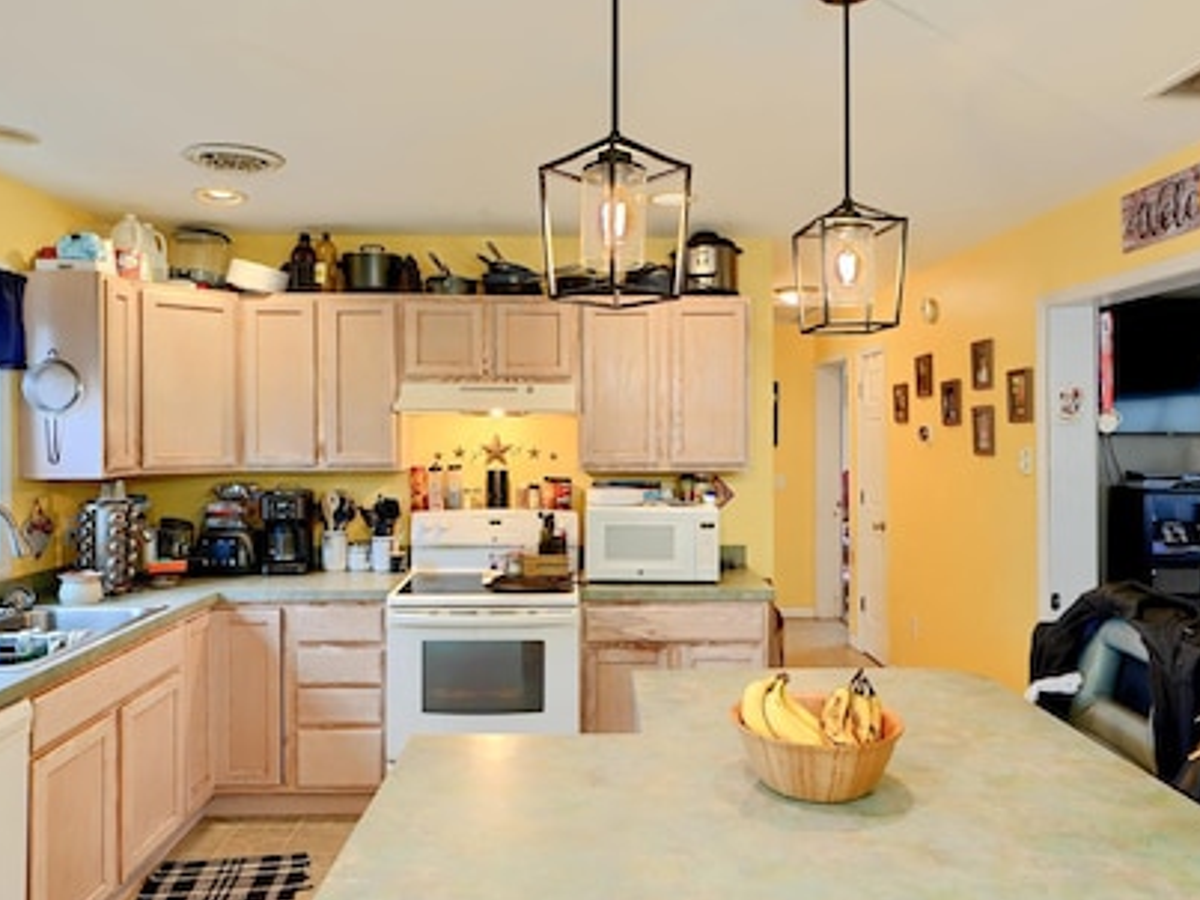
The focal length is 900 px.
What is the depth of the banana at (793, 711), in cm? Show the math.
Endpoints: (773, 675), (826, 745)
Real span ≈ 14.5 cm
Span in pixels = √((826 − 773)² + (745 − 675)²) = 88 px
Depth = focal length × real span ÷ span in pixels = 900 × 14.5 ÷ 88 = 148.3 cm
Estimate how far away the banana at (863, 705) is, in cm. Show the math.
Endpoints: (860, 668), (871, 741)
Real span ≈ 12.0 cm
Span in pixels = √((871 − 860)² + (741 − 668)²) = 74 px
Depth = focal length × real span ÷ span in pixels = 900 × 12.0 ÷ 74 = 145.9 cm
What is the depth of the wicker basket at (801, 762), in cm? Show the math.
Endpoints: (730, 717), (904, 729)
Real span ≈ 27.3 cm
Span in pixels = √((904 − 730)² + (729 − 717)²) = 174 px
Depth = focal length × real span ÷ span in pixels = 900 × 27.3 ÷ 174 = 141.2 cm
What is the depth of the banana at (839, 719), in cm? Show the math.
Endpoints: (837, 688), (843, 745)
Real span ≈ 9.3 cm
Span in pixels = √((843 − 837)² + (745 − 688)²) = 57 px
Depth = focal length × real span ÷ span in pixels = 900 × 9.3 ÷ 57 = 146.8 cm
